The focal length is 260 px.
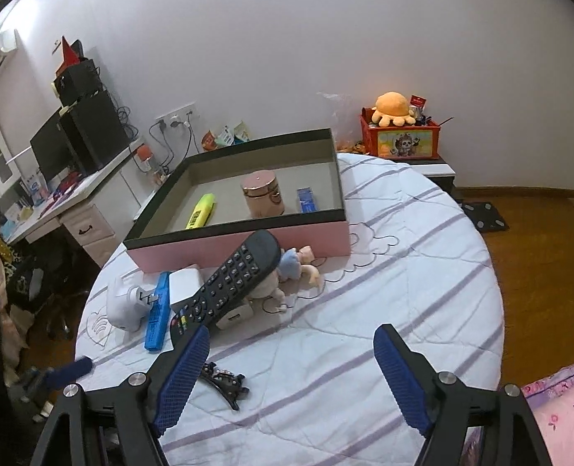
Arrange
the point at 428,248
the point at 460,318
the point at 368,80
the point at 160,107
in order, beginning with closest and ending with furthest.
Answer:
1. the point at 460,318
2. the point at 428,248
3. the point at 368,80
4. the point at 160,107

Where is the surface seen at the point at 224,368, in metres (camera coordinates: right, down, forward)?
(-0.056, 0.118, 0.197)

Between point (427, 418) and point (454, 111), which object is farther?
point (454, 111)

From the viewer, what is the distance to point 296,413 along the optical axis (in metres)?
0.15

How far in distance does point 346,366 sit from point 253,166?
0.38 metres

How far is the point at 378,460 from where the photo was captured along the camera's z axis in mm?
112

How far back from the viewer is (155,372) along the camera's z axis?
0.232 feet

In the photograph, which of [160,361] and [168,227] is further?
[168,227]

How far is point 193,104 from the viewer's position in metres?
1.11

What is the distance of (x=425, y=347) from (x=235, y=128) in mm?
1125

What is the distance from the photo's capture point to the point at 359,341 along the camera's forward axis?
189mm

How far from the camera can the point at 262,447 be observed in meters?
0.14

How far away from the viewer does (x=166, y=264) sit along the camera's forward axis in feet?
1.00

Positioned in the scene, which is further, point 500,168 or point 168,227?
point 500,168

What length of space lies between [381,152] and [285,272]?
946 millimetres

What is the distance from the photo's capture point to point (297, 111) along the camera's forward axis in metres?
1.12

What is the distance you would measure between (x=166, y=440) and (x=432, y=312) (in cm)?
26.1

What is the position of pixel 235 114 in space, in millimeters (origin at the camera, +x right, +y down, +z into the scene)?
(-251, -588, 1148)

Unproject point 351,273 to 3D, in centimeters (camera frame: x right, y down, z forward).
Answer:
(6.4, 4.0, 24.5)

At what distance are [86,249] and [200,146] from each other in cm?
81.0

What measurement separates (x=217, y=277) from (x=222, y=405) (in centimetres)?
11.5

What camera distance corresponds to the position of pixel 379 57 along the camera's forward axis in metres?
0.90

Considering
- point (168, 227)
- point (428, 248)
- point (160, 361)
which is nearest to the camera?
point (160, 361)
